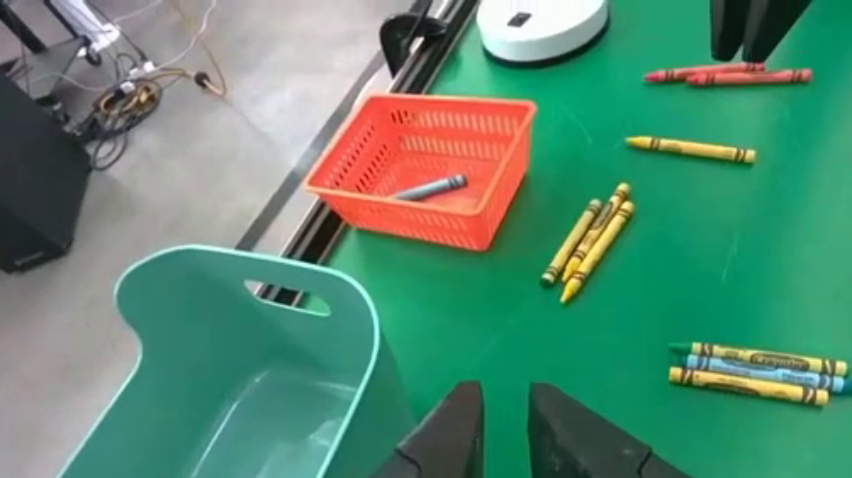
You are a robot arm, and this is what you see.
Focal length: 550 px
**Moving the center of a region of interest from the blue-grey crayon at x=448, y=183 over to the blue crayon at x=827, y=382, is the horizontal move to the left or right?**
right

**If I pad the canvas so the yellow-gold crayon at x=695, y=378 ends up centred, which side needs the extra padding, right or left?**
right

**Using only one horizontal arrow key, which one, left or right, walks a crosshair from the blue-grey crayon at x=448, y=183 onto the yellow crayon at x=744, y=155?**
right

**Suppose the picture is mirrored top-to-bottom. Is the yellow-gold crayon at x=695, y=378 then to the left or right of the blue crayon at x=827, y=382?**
left

